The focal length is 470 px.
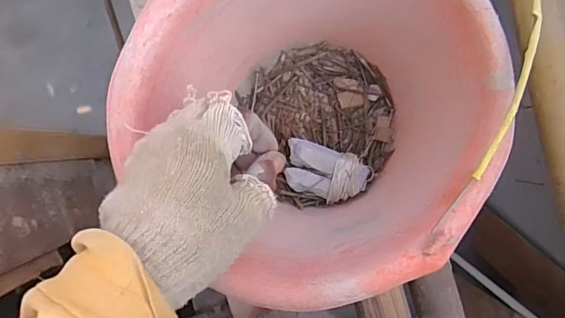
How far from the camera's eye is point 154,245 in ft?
0.830

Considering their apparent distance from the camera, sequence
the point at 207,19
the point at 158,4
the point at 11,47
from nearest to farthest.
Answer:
the point at 158,4, the point at 207,19, the point at 11,47

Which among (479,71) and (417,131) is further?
(417,131)

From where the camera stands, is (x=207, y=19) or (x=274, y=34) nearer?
(x=207, y=19)

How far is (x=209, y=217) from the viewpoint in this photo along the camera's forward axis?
0.861ft

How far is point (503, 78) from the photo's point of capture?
13.08 inches

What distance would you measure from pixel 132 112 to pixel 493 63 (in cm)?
26.6

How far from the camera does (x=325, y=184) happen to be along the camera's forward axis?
49.0 cm

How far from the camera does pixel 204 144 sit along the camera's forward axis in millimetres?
268

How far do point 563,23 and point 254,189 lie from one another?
0.471 metres

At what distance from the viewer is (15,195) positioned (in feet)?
2.081

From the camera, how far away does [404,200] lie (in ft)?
1.333

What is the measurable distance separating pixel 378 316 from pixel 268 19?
352mm

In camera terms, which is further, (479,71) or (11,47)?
(11,47)

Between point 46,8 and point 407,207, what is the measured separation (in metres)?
2.240

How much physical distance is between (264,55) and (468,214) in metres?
0.288

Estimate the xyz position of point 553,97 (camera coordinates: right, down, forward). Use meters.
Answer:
(0.332, -0.076, 0.547)

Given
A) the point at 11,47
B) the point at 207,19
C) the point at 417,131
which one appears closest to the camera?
the point at 207,19

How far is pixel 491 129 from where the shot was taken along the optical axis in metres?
0.330

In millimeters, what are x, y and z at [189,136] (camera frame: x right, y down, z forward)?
(-52, -13, 271)

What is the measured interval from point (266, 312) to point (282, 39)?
0.297 m

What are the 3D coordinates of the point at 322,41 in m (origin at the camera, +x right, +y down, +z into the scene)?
(0.045, -0.131, 0.522)

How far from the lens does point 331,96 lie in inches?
20.43
